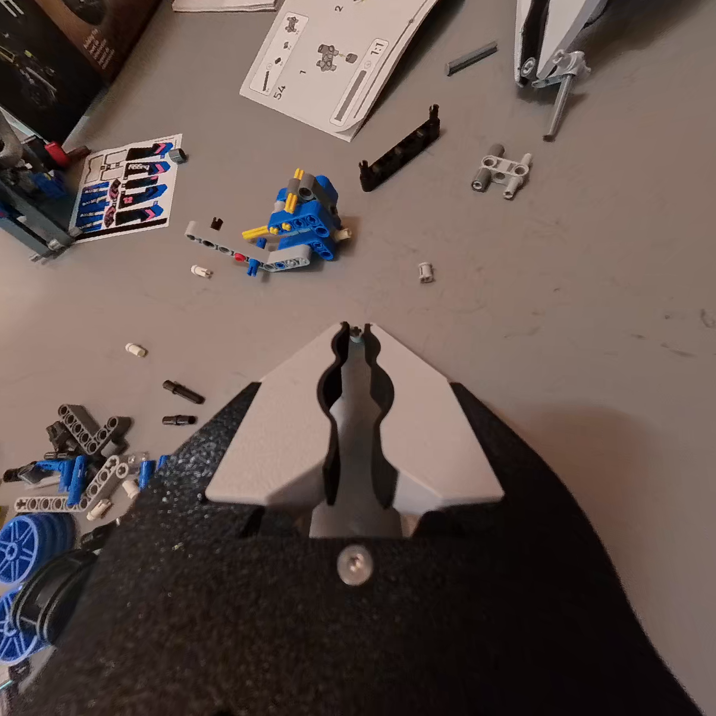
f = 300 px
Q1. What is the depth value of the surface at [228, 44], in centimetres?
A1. 23.3 centimetres

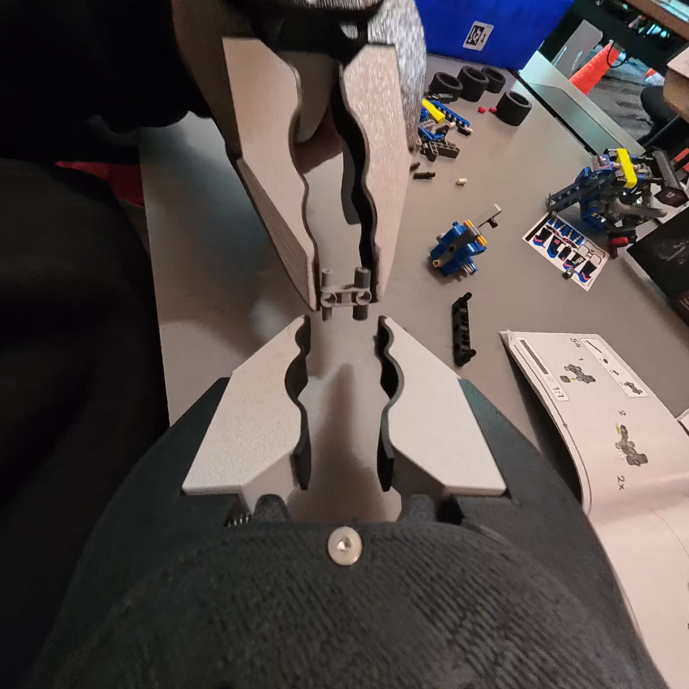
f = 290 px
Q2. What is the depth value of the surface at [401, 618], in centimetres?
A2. 4.2 centimetres

